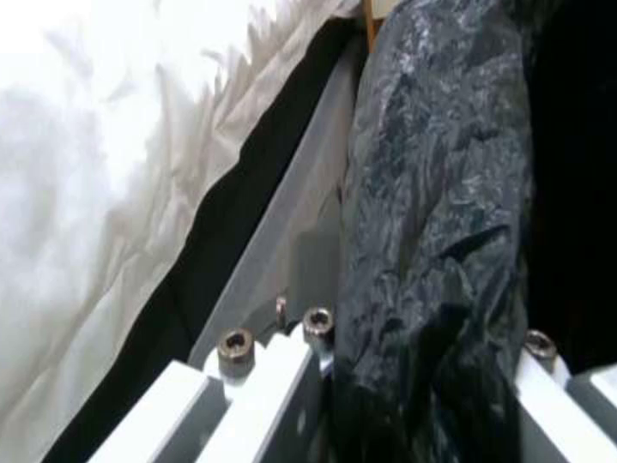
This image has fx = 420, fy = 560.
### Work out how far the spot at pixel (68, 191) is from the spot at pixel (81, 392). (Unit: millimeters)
About 104 millimeters.

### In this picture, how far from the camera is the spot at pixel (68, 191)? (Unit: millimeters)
About 259 millimeters.

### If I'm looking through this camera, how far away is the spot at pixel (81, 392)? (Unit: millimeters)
About 286 millimeters.

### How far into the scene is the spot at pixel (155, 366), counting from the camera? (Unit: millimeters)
About 428 millimeters.

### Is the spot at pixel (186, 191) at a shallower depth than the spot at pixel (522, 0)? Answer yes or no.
No.

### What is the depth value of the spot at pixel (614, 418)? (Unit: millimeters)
About 70 millimeters.

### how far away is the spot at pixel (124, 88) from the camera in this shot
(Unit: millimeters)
About 304 millimeters.

